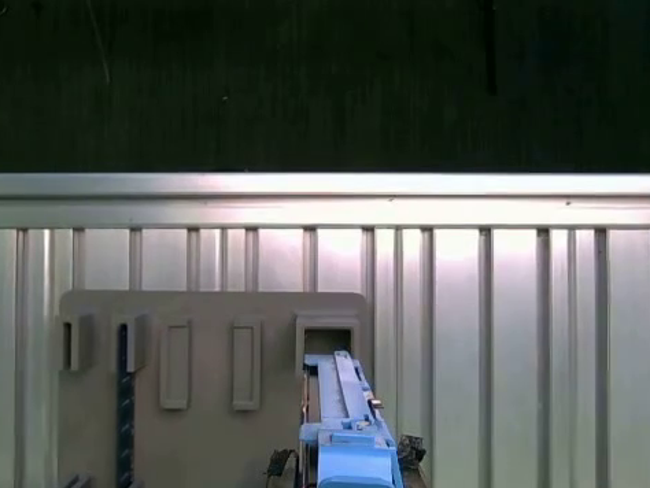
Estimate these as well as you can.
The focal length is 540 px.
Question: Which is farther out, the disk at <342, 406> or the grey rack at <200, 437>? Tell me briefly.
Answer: The grey rack is further.

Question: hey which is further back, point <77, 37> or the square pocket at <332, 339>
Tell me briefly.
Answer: The more distant is point <77, 37>.

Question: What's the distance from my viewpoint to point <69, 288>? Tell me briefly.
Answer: 0.36m from the camera.

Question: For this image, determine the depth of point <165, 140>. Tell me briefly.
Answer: It's roughly 1.18m from the lens.

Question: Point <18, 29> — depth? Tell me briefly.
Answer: 1.17m or so.

